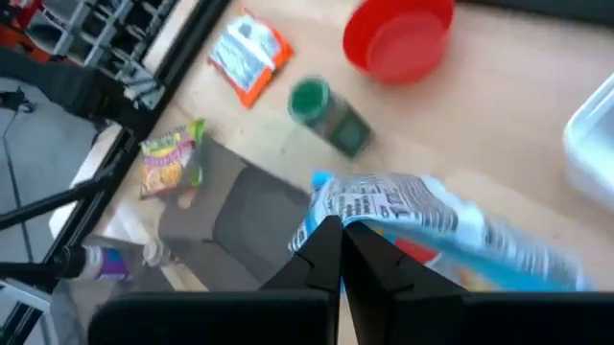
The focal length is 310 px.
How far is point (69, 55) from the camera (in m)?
1.80
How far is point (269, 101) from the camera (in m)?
0.46
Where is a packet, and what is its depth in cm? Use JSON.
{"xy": [252, 52], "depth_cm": 46.8}
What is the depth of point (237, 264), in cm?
41.0
